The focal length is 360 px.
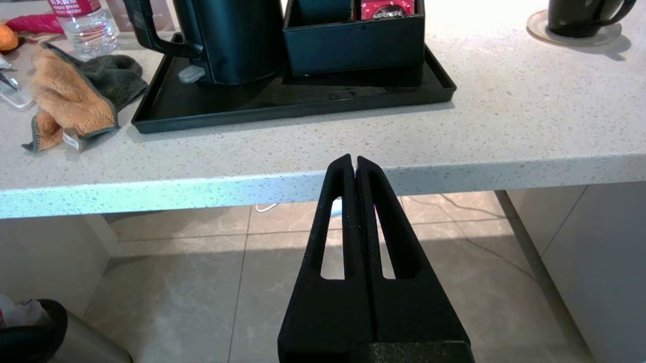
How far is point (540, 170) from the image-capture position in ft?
1.162

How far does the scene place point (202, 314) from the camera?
1.262 metres

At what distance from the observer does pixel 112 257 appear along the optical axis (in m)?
1.457

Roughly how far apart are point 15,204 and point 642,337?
1235 millimetres

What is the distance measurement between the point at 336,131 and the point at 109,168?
0.805 ft

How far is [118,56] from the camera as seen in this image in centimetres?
51.7

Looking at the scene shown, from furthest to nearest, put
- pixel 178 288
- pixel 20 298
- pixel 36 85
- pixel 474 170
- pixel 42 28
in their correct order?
pixel 178 288
pixel 20 298
pixel 42 28
pixel 36 85
pixel 474 170

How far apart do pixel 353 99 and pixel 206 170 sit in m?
0.178

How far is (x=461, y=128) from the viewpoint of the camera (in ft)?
1.267

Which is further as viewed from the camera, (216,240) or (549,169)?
(216,240)

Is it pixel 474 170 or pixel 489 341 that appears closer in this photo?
pixel 474 170

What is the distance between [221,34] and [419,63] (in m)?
0.248

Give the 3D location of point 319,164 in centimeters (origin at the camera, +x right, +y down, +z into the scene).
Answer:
(-0.2, -1.7, 35.9)

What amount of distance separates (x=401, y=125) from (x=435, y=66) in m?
0.117

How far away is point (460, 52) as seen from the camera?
503 mm

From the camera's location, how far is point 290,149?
1.244ft

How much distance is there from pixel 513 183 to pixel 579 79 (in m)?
0.192

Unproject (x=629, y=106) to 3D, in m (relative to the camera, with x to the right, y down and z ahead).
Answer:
(0.342, -0.083, 0.394)

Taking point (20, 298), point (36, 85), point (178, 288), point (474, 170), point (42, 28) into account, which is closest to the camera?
point (474, 170)

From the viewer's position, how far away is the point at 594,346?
3.282 feet

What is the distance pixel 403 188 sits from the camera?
36.2 centimetres

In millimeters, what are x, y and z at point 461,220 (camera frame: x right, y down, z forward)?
(568, 157, 1442)

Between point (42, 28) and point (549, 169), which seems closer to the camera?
point (549, 169)
